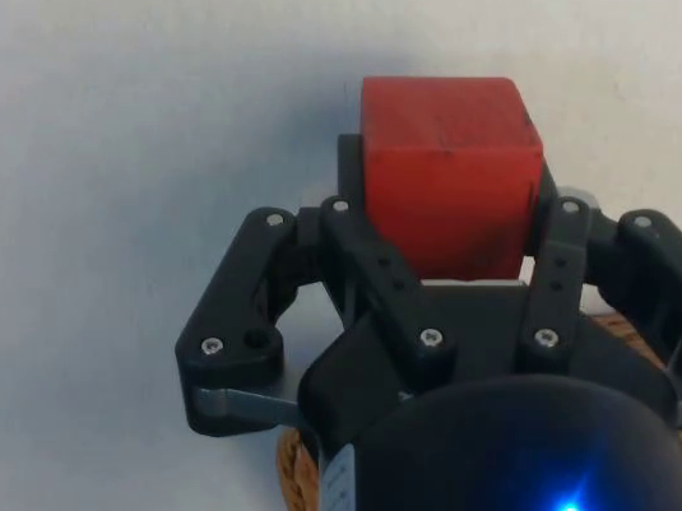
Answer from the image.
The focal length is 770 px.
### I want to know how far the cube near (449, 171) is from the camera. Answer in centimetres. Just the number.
18.7

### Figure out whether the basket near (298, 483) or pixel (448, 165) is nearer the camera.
pixel (448, 165)

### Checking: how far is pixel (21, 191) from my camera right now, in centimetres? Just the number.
33.1

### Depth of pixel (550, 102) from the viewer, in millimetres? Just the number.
309

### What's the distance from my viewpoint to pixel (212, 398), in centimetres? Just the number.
15.1

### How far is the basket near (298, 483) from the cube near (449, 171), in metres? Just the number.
0.205

